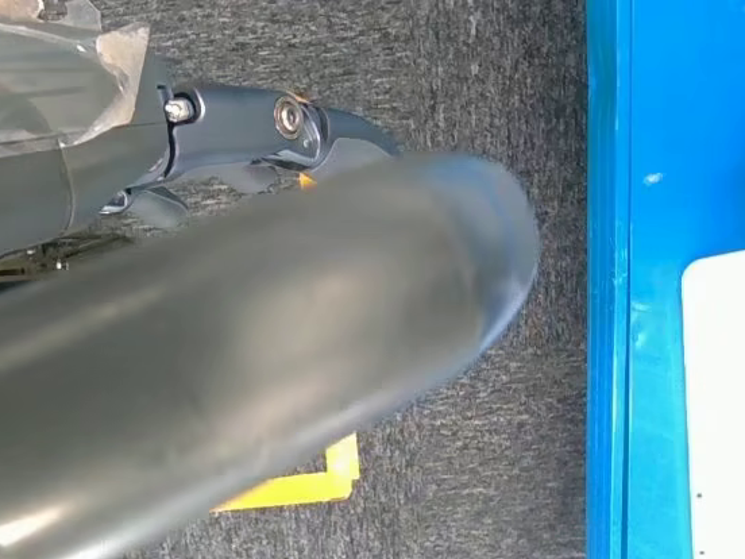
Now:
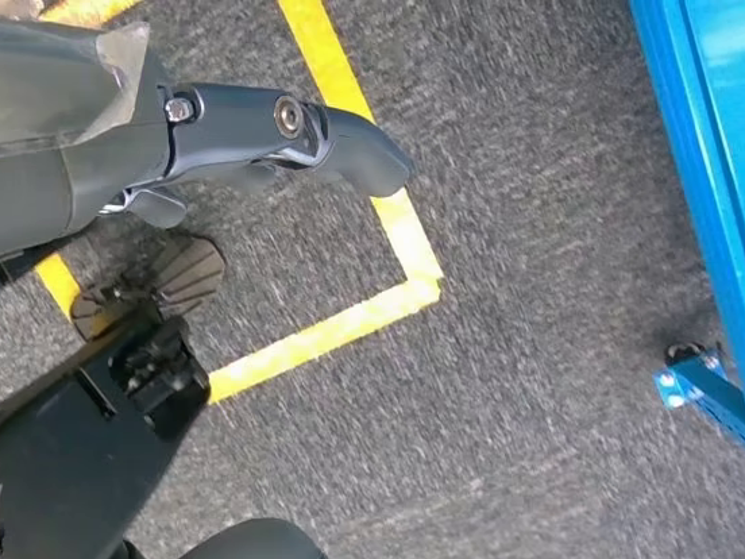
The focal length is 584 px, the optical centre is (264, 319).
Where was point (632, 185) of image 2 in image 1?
[539, 457]
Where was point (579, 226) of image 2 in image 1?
[487, 476]
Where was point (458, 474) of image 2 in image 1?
out of view
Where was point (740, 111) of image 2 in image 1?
[647, 465]
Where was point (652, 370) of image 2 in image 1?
out of view
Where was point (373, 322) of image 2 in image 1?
[281, 497]
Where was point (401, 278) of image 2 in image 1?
[321, 468]
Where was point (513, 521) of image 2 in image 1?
out of view
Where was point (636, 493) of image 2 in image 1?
out of view
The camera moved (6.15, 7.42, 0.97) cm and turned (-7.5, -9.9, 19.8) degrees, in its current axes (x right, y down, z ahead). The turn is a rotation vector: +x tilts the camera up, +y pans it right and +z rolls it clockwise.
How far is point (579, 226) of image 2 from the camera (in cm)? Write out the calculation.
In image 1: (487, 476)
Lens distortion: small
With the camera's turn undone = (487, 476) rotated by (7.5, 9.9, -19.8) degrees = (636, 300)
Disparity in y = 300 - 226 = 74 px
Pixels from centre = 300 - 319 = -19 px
Depth = (focal length * move down - pixels from centre * move ahead) / disparity = (584 * 7.42 - (-19) * 0.97) / 74 = (4333.28 - (-18.43)) / 74 = 4351.71 / 74 = 58.8 cm
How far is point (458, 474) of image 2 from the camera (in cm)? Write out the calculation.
In image 1: out of view, so can't triangulate
Depth: about 68.7 cm
